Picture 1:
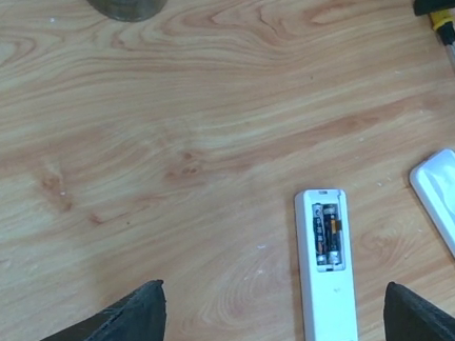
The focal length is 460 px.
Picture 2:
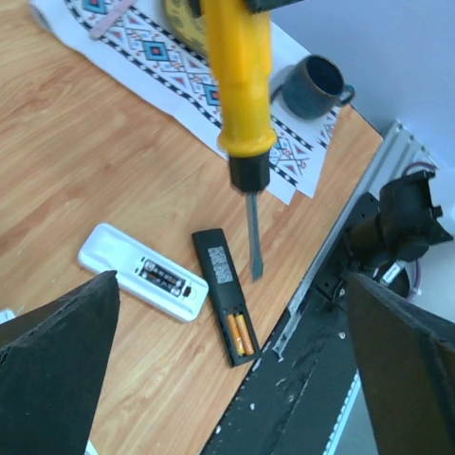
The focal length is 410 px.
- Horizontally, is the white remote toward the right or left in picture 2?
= left
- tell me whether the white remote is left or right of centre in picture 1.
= right
